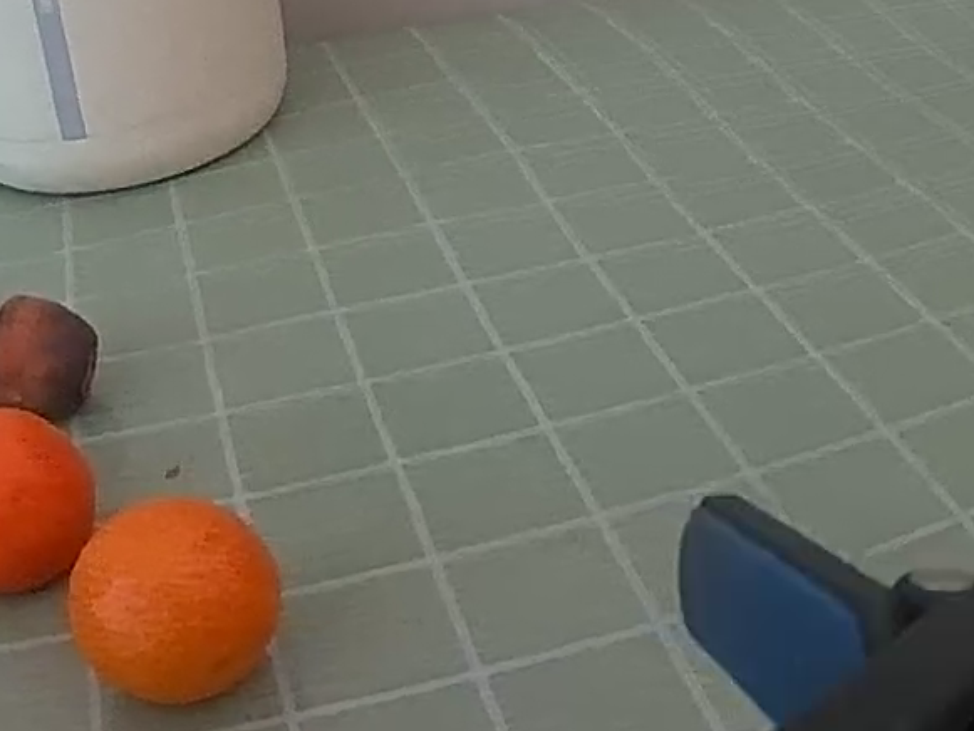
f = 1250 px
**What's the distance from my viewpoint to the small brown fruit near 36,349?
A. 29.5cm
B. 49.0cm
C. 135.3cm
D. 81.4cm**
A

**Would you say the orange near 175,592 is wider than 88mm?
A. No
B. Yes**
A

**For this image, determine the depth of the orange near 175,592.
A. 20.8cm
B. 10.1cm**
A

